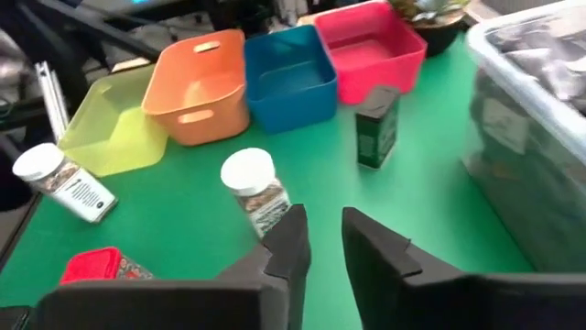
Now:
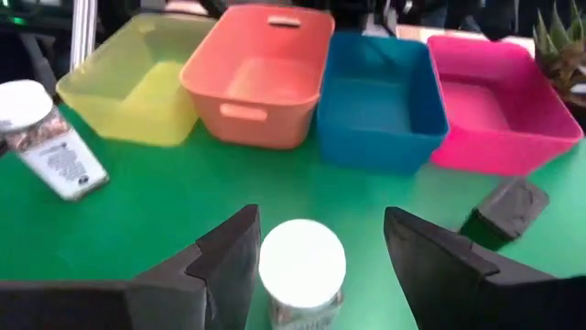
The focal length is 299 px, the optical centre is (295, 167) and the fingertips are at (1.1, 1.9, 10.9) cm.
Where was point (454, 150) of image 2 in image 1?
[352, 87]
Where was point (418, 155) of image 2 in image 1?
[328, 98]
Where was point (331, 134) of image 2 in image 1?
[264, 109]
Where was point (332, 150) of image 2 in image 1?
[270, 122]
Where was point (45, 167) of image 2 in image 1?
[70, 199]
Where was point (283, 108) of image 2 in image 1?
[221, 101]
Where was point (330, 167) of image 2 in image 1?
[274, 134]
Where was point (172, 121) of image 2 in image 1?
[149, 143]
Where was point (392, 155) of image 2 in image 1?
[310, 106]
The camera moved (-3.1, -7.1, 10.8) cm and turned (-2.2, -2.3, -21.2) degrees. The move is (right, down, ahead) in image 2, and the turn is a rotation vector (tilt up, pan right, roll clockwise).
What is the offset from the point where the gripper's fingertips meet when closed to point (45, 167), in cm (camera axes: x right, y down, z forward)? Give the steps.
Same point in image 1: (70, 199)
Lens distortion: small
Corrected for the turn = (70, 199) rotated by (2.2, 2.3, 21.2) degrees = (93, 108)
Shift in y = 108 - 167 = -59 px
Pixels from centre = 108 - 167 = -59 px
Depth = (focal length * move down - pixels from centre * move ahead) / shift = (299 * (-7.1) - (-59) * 10.8) / (-59) = (-2122.9 - (-637.2)) / (-59) = -1485.7 / (-59) = 25.2 cm
Right of the camera ~ -21.4 cm
Down from the camera ~ 0.0 cm
Offset = (right, down, depth) - fingertips = (-21.4, 0.0, 25.2) - (1.1, 1.9, 10.9) = (-22.5, -1.9, 14.3) cm
Between the fingers? no
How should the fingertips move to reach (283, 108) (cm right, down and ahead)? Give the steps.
Same point in image 1: (221, 101)
Lens distortion: small
Corrected for the turn = (221, 101) rotated by (2.2, 2.3, 21.2) degrees = (264, 69)
Shift in y = 69 - 108 = -39 px
Pixels from centre = 69 - 167 = -98 px
Depth = (focal length * move down - pixels from centre * move ahead) / shift = (299 * (-7.1) - (-98) * 10.8) / (-39) = (-2122.9 - (-1058.4)) / (-39) = -1064.5 / (-39) = 27.3 cm
Right of the camera = (x - centre x) * depth / focal length = (283 - 295) * 27.3 / 299 = -1.1 cm
Down from the camera = (y - centre y) * depth / focal length = (108 - 167) * 27.3 / 299 = -5.4 cm
Offset = (right, down, depth) - fingertips = (-1.1, -5.4, 27.3) - (1.1, 1.9, 10.9) = (-2.2, -7.3, 16.4) cm
Between the fingers? no
